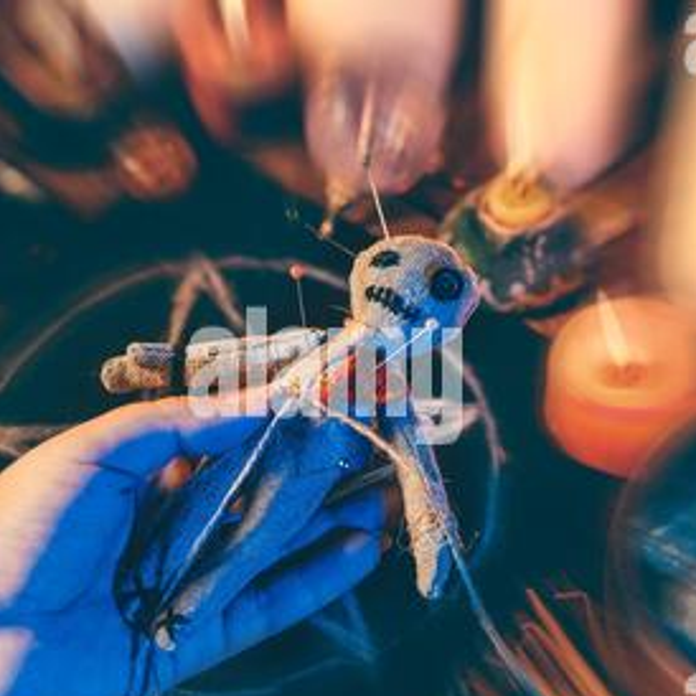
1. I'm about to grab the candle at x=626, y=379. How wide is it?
About 0.069 m.
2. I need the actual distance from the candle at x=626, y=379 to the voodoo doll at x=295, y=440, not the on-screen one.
About 0.128 m.
